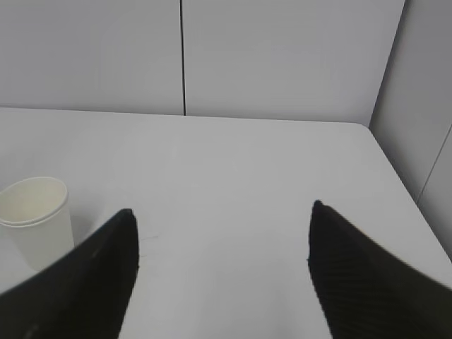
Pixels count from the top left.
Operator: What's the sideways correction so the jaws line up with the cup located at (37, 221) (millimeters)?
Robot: Left by 182mm
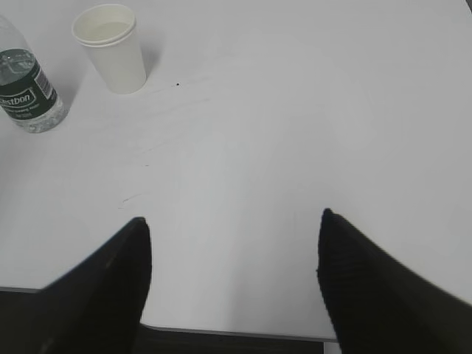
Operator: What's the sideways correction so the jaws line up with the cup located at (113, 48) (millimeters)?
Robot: Left by 128mm
